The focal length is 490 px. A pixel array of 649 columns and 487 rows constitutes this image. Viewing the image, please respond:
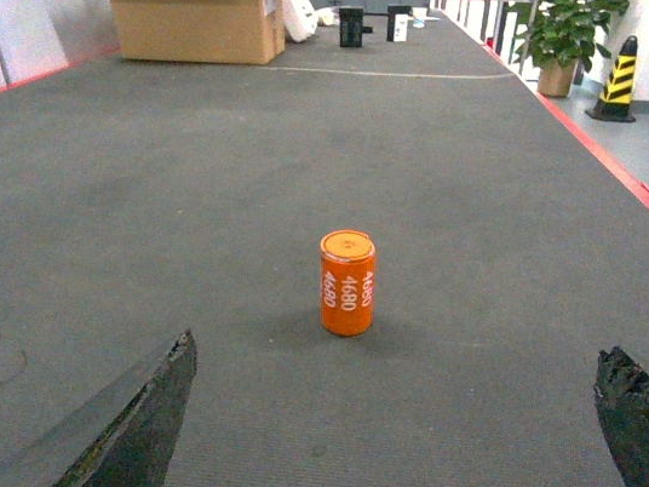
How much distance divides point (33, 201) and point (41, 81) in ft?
2.606

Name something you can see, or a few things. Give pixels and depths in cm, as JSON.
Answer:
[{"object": "orange cap", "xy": [348, 284], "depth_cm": 39.0}]

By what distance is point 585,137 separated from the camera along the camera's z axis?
0.881 metres

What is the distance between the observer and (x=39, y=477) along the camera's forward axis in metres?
0.063

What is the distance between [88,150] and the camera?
81.0 centimetres

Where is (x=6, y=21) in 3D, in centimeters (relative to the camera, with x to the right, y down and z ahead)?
(-81.0, -56.8, 122.2)

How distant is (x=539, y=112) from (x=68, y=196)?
931mm

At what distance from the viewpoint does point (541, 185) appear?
2.309 feet

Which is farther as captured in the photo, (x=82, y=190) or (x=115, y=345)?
(x=82, y=190)

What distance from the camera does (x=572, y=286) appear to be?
1.590ft

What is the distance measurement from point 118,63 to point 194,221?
44.32 inches

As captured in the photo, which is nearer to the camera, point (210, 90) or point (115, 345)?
point (115, 345)

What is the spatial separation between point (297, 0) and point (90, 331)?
1.749m

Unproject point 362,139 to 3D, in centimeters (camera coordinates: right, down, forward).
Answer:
(6.9, -19.0, 87.5)

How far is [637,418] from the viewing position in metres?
0.083

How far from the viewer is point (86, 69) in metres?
1.383

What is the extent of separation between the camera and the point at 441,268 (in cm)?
51.2

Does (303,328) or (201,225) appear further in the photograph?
(201,225)
